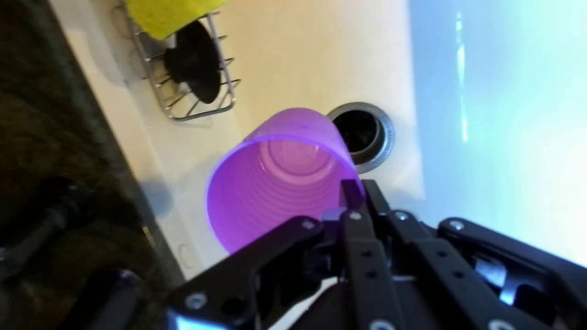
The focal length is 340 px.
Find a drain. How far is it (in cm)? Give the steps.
Pixel: (367, 135)
Opposite edges: (350, 102), (383, 162)
Size in the image = sqrt((383 - 350)**2 + (162 - 102)**2) = 68 px
Physical size ~ 10.5 cm
Depth = focal length * physical size / size in the image = 340 * 10.5 / 68 = 52.5 cm
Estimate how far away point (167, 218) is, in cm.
32.7
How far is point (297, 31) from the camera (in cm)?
43.5
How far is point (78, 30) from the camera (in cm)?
25.0
